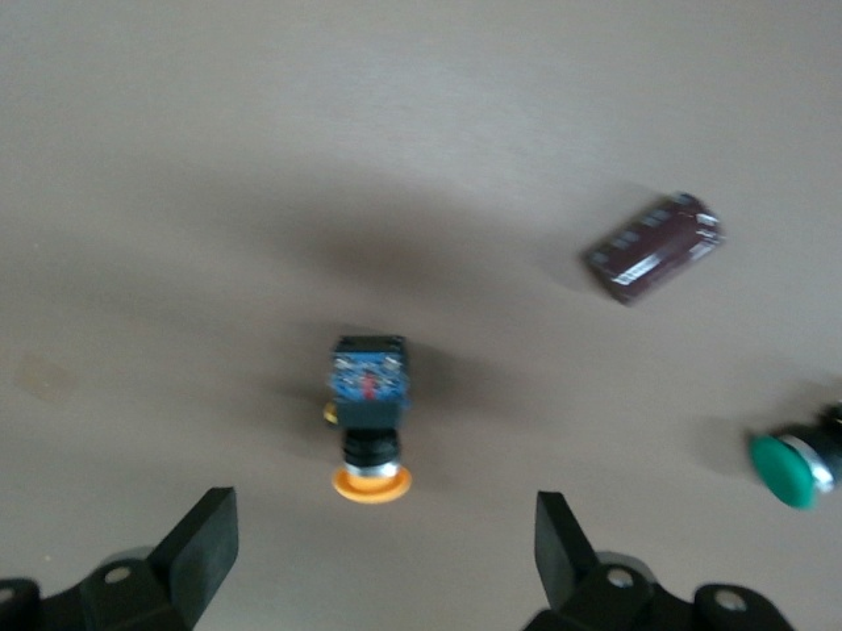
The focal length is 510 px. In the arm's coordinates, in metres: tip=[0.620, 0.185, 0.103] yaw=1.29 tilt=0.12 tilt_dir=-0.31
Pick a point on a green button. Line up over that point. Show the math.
Green button: at (784, 472)
Spot straight below the gripper: (400, 403)
Error right in the picture ≈ 0.196 m
Error up in the picture ≈ -0.043 m
Picture right, in the arm's axes = (cos(yaw), sin(yaw)) = (cos(1.29), sin(1.29)) = (0.277, 0.961)
Picture up, in the arm's axes = (-sin(yaw), cos(yaw)) = (-0.961, 0.277)
Move = error right * picture right + error up * picture up = 0.196 * (0.277, 0.961) + (-0.043) * (-0.961, 0.277) = (0.096, 0.176) m
New position = tip + move = (0.620, 0.185) + (0.096, 0.176) = (0.716, 0.361) m
Distance to move = sqrt(0.096^2 + 0.176^2) = 0.200 m
Lined up before moving (within 0.02 m)? 0.200 >= 0.02, so no
